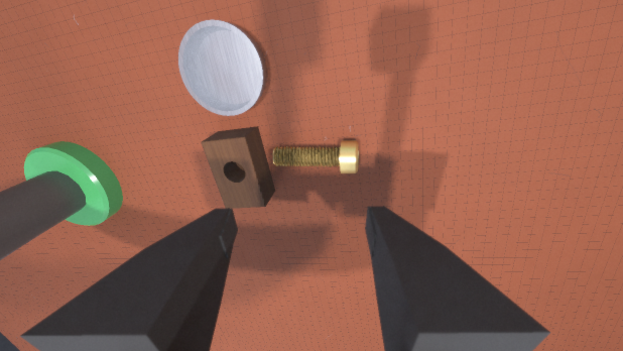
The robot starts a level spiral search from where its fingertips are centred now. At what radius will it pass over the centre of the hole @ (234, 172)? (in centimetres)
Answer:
7.1
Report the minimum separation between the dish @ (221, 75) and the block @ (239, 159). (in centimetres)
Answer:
1.4
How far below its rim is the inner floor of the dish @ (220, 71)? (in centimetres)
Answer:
1.4
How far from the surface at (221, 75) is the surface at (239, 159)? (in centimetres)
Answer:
6.6
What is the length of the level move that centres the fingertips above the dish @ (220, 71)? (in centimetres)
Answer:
9.5
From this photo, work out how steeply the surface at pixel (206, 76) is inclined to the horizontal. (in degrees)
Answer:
1
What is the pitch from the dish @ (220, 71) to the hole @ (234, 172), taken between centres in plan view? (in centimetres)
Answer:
7.4
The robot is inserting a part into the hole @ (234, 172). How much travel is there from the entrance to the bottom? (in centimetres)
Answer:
2.1
